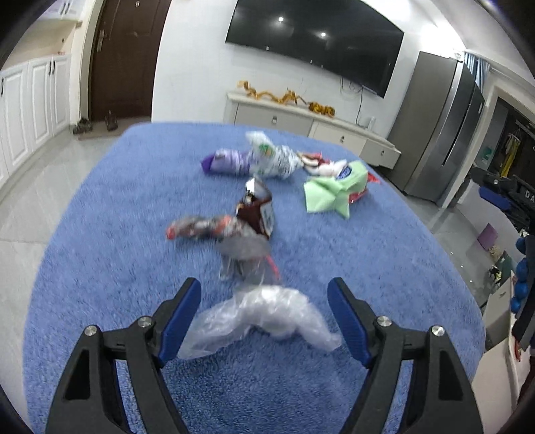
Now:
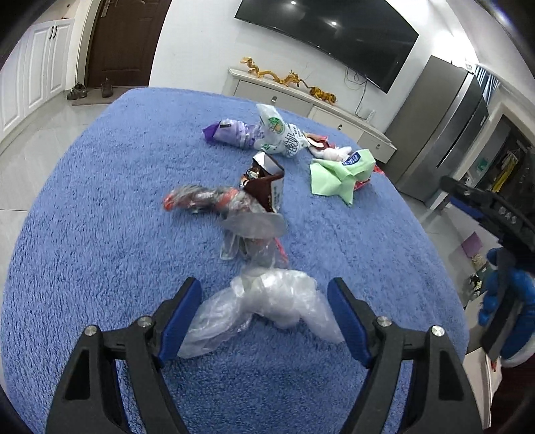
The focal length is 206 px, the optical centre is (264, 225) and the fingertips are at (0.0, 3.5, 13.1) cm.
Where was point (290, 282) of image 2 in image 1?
[286, 294]
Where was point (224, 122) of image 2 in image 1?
[219, 154]
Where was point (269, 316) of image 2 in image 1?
[266, 327]
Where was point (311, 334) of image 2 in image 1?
[306, 343]
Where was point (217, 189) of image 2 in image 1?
[213, 218]
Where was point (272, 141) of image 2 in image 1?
[266, 166]
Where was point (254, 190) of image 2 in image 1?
[245, 216]
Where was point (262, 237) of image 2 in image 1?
[252, 257]
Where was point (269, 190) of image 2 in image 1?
[258, 214]
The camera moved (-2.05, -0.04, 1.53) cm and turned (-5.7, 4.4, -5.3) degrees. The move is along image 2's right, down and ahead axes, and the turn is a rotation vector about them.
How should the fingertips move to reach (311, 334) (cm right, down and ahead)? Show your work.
Same point in image 1: (306, 343)
Lens distortion: large, but it has little effect on this depth
Without the rotation = (306, 343) rotated by (5.7, -4.4, 5.3) degrees = (279, 319)
Parallax in x = 279 − 311 = -32 px
Pixels from centre = 279 − 264 = 15 px
Depth = (focal length × move right − pixels from centre × move ahead) ÷ parallax = (206 × (-2.05) − 15 × 1.53) ÷ (-32) = (-422.3 − 22.95) ÷ (-32) = -445.25 ÷ (-32) = 13.9 cm
Right of the camera ≈ 3.6 cm
Down from the camera ≈ 8.4 cm
Offset = (right, down, depth) − fingertips = (3.6, 8.4, 13.9) − (0.0, 3.5, 13.1) = (3.6, 4.9, 0.8) cm
Between the fingers? no
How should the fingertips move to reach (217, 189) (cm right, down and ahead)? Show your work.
Same point in image 1: (213, 218)
Lens distortion: small
Without the rotation = (213, 218) rotated by (5.7, -4.4, 5.3) degrees = (197, 191)
Parallax in x = 197 − 217 = -20 px
Pixels from centre = 197 − 264 = -67 px
Depth = (focal length × move right − pixels from centre × move ahead) ÷ parallax = (206 × (-2.05) − (-67) × 1.53) ÷ (-20) = (-422.3 − (-102.51)) ÷ (-20) = -319.79 ÷ (-20) = 16.0 cm
Right of the camera ≈ -3.8 cm
Down from the camera ≈ -2.9 cm
Offset = (right, down, depth) − fingertips = (-3.8, -2.9, 16.0) − (0.0, 3.5, 13.1) = (-3.8, -6.4, 2.9) cm
Between the fingers? no
